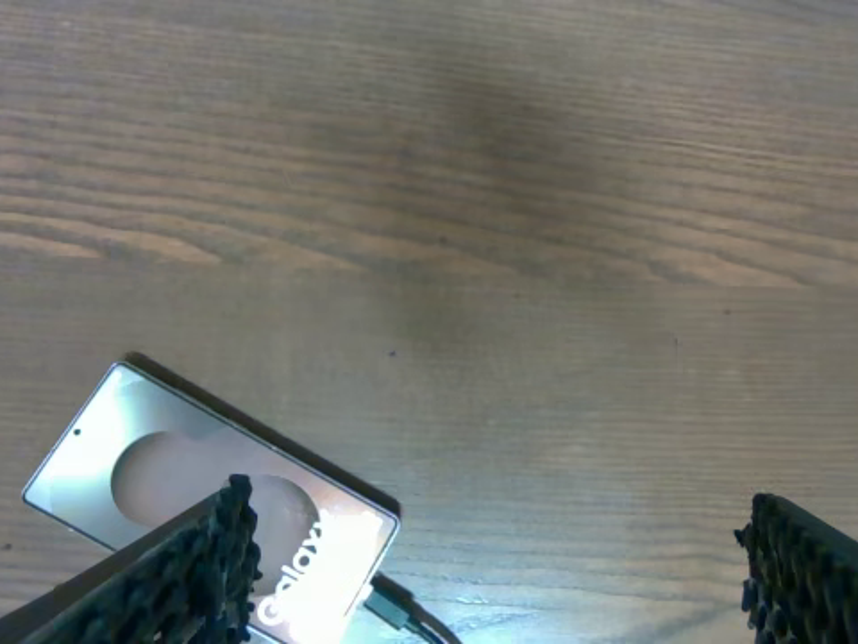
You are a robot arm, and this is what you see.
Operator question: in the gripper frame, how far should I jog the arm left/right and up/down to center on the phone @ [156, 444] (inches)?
left 6.8 / down 4.1
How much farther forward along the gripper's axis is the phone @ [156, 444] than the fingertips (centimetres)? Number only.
15.4
